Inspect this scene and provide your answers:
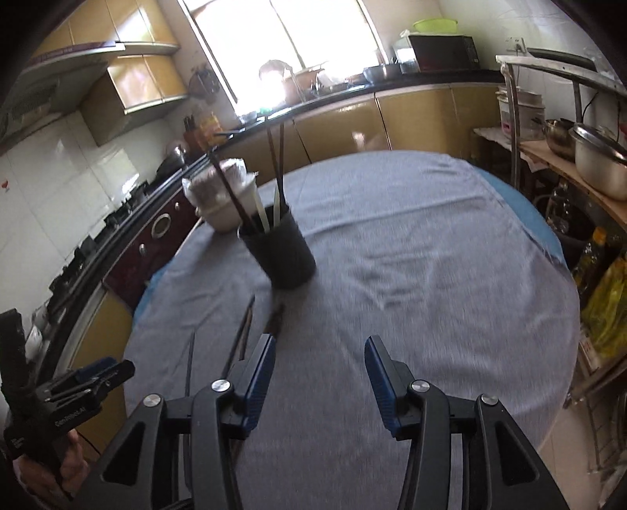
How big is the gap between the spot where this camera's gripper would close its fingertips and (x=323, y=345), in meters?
0.142

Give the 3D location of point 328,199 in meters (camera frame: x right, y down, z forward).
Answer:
(0.023, -0.166, 0.500)

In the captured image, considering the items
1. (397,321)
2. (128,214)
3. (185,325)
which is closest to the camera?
(397,321)

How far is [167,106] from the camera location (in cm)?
111.4

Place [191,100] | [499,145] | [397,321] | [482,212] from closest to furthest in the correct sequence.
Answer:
[397,321] → [482,212] → [499,145] → [191,100]

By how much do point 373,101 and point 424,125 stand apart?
11.58 inches

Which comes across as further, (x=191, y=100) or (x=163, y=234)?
(x=191, y=100)

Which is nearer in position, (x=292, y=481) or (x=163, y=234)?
(x=292, y=481)

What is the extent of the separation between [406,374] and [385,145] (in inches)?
49.48

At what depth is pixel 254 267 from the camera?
0.423 m

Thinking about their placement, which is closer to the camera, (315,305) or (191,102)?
(315,305)

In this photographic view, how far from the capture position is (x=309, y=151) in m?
1.113

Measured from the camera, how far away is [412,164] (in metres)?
0.494

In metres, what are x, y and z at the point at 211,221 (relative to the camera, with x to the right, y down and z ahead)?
(-0.262, -0.136, 0.546)

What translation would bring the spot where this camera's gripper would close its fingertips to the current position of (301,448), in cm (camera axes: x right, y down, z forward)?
(-1.7, 12.9, 6.0)

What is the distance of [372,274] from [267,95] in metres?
1.740

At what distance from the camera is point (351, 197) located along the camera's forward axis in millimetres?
473

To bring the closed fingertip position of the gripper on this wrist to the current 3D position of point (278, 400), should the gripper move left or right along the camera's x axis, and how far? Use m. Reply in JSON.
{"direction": "left", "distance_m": 0.044}

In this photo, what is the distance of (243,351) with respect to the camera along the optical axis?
297 mm

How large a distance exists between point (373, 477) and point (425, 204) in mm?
394

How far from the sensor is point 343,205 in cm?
46.1

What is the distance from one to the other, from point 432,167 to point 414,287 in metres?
0.348

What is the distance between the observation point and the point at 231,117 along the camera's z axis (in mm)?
1403

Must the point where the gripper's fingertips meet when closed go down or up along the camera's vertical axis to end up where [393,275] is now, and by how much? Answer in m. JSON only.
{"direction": "up", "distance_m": 0.038}

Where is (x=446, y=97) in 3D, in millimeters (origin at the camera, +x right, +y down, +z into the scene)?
(654, -909, 837)

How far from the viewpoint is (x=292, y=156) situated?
113.1 centimetres

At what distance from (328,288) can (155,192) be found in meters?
0.784
